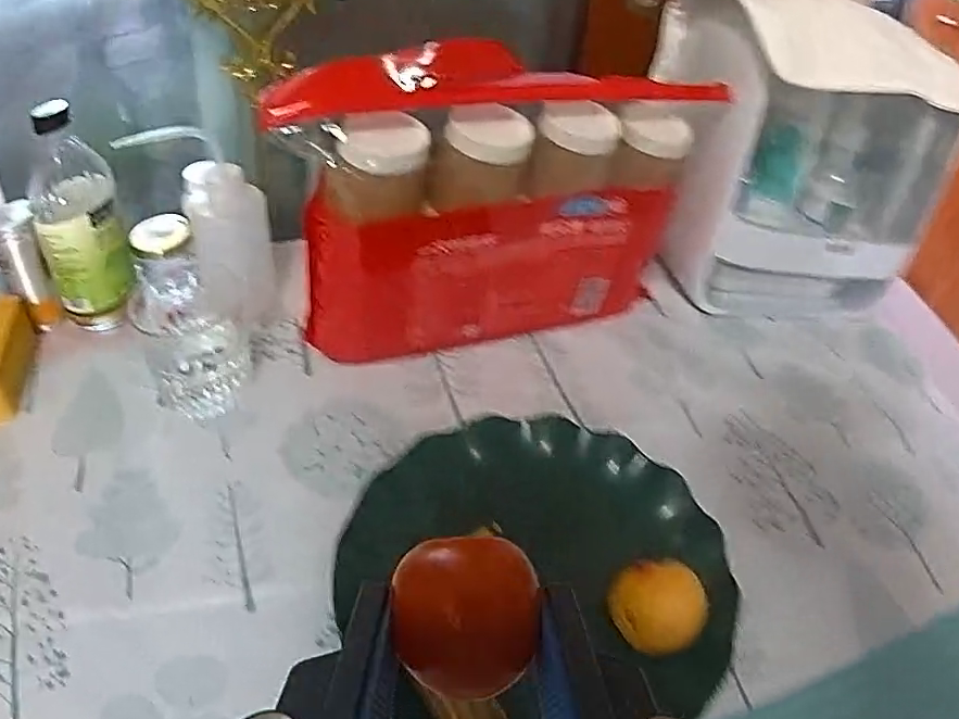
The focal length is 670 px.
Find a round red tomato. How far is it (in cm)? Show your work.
Pixel: (467, 610)
Opposite edges: (393, 620), (539, 615)
Size in pixels = √((539 - 393)² + (620 - 615)²) = 146 px
True size ≈ 2.6 cm
Depth = focal length × true size / size in pixels = 670 × 2.6 / 146 = 11.9 cm
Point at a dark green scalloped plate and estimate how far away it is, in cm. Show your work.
Pixel: (576, 497)
Opposite edges: (362, 493), (737, 601)
Size in pixels = √((737 - 362)² + (601 - 493)²) = 390 px
True size ≈ 24.2 cm
Depth = focal length × true size / size in pixels = 670 × 24.2 / 390 = 41.6 cm
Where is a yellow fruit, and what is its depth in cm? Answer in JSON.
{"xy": [654, 595], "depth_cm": 34.9}
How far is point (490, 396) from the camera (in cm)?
50.1
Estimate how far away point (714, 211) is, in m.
0.499
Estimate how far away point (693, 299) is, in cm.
57.4
